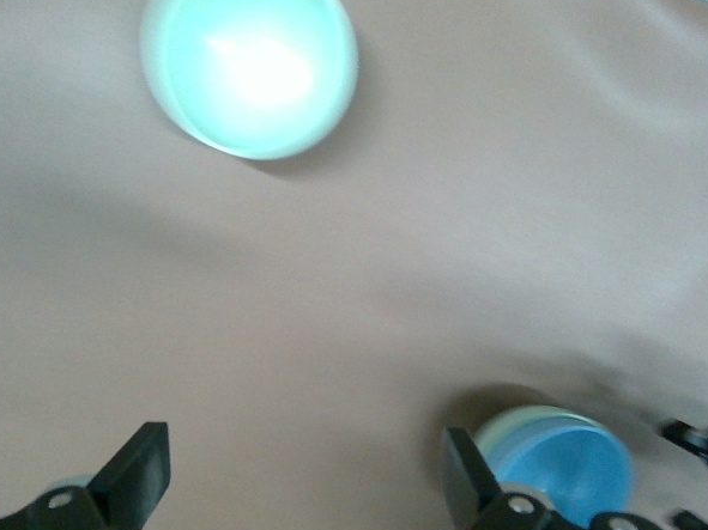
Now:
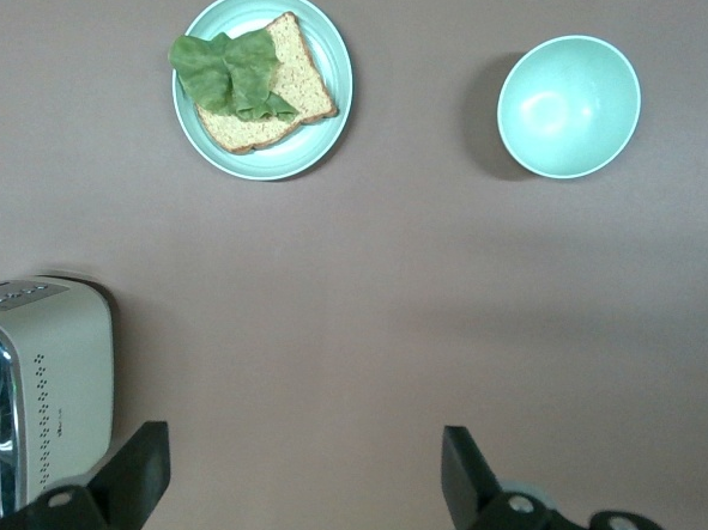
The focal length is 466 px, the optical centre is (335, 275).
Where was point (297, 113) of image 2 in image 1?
out of view
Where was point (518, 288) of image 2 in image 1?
[171, 290]
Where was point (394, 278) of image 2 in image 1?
[9, 221]
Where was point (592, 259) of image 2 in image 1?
[274, 283]
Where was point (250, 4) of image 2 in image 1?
out of view
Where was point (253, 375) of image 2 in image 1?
out of view
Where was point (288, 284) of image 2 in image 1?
out of view
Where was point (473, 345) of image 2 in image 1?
[96, 345]
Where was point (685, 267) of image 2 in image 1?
[381, 331]
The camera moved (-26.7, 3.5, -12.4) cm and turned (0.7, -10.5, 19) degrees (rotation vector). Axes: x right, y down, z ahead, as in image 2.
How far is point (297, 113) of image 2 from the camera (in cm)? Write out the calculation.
Match in image 1: out of view, so can't triangulate
Depth ≈ 50.3 cm
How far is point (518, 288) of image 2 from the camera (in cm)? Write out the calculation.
Match in image 1: (171, 290)
Lens distortion: small
Without the rotation = (171, 290) rotated by (-0.7, 10.5, -19) degrees = (274, 332)
Shift in x = 274 - 518 = -244 px
Pixels from centre = 274 - 335 = -61 px
Depth = (focal length × move right - pixels from centre × move ahead) / shift = (466 × (-26.7) - (-61) × (-12.4)) / (-244) = (-12442.2 - 756.4) / (-244) = -13198.6 / (-244) = 54.1 cm
